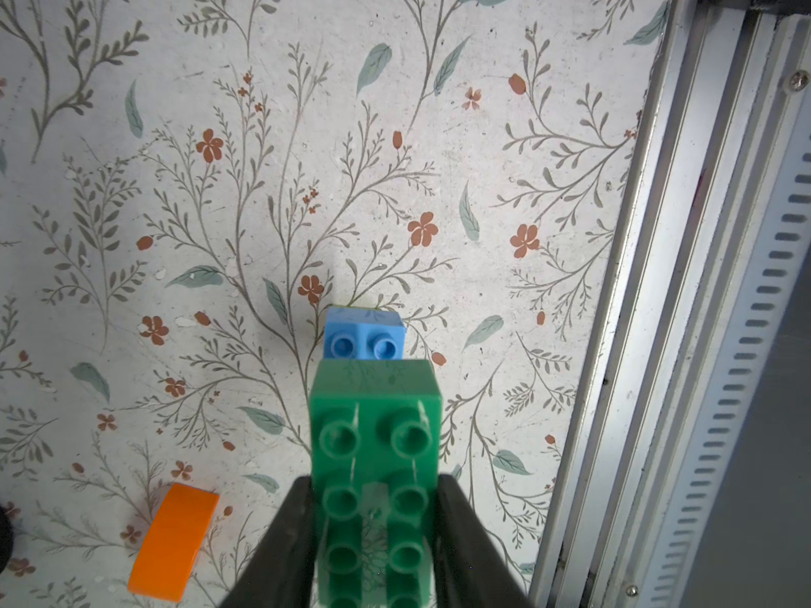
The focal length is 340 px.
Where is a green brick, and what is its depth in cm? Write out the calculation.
Position in the image: (374, 404)
Edges: (312, 483), (436, 483)
Span in pixels = 436 − 312 = 124 px
Physical span ≈ 2.8 cm
Distance from the camera = focal length × physical span ÷ span in pixels = 340 × 2.8 ÷ 124 = 7.7 cm
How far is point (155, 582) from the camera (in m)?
0.20
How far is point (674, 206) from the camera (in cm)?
20.5
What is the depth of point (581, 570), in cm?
27.7
